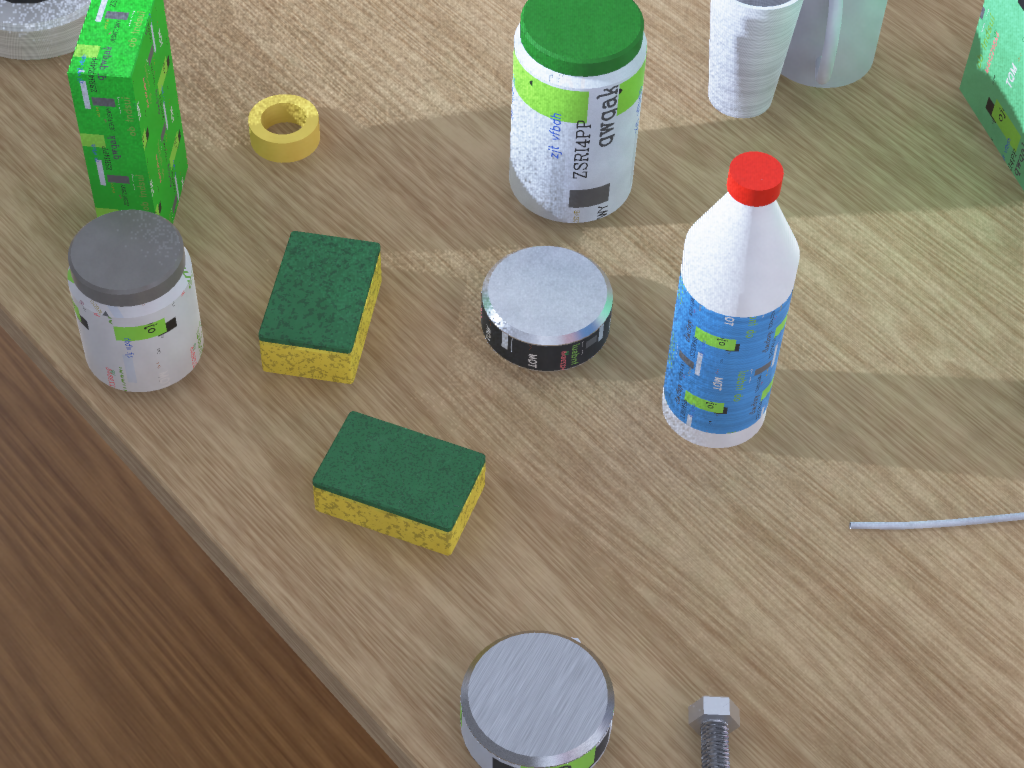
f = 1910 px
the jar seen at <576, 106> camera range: 122 cm
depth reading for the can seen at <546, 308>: 122 cm
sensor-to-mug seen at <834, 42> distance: 133 cm
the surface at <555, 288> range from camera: 123 cm
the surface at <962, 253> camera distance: 131 cm
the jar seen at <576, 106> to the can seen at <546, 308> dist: 13 cm
